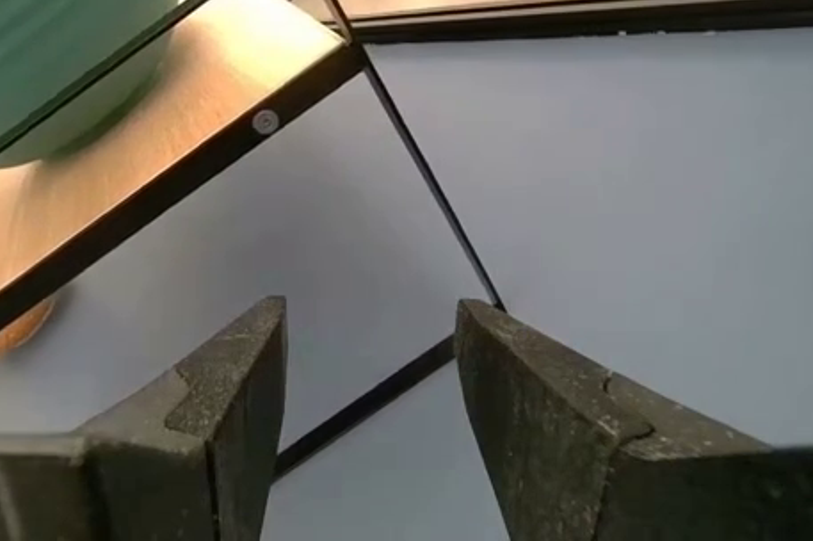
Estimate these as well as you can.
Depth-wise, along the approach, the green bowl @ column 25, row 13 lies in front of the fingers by 0.10 meters.
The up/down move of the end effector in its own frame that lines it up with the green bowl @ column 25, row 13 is 0.05 meters up.
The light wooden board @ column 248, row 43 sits 0.23 meters from the camera.
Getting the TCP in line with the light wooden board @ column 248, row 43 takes 0.04 meters to the left and 0.04 meters up.
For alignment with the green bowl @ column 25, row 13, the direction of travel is left.
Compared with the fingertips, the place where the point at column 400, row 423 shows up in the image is lower.
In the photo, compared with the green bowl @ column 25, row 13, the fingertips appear lower.
